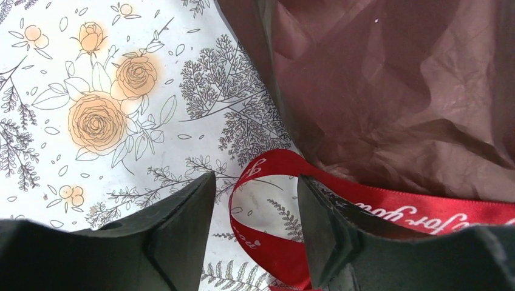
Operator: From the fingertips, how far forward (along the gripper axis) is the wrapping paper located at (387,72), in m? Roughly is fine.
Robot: approximately 0.01 m
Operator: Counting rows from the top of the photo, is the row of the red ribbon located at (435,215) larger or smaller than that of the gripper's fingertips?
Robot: larger
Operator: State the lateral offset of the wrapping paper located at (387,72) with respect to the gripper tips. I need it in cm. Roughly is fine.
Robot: 5 cm right
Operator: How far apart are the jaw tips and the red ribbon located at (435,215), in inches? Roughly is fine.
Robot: approximately 4 in
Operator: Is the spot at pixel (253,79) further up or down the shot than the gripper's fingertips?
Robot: up
